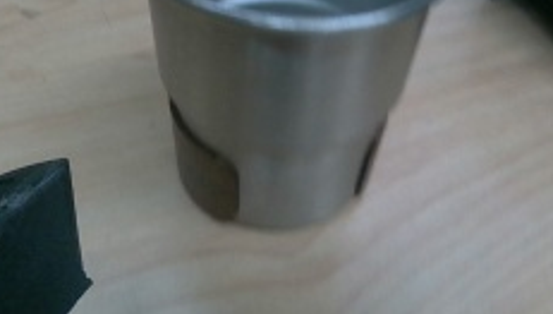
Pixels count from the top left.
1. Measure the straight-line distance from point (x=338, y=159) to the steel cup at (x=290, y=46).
Roughly 4.9 cm.
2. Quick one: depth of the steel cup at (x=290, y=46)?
Roughly 10.7 cm.
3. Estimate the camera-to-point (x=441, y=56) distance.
Roughly 23.1 cm.
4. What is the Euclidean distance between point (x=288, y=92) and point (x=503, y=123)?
Roughly 12.5 cm.
